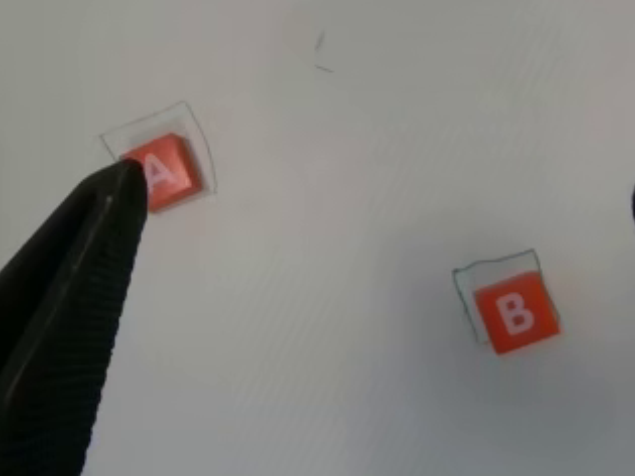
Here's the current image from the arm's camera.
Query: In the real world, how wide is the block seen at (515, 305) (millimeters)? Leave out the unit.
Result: 30
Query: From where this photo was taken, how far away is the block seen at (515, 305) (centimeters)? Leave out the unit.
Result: 29.1
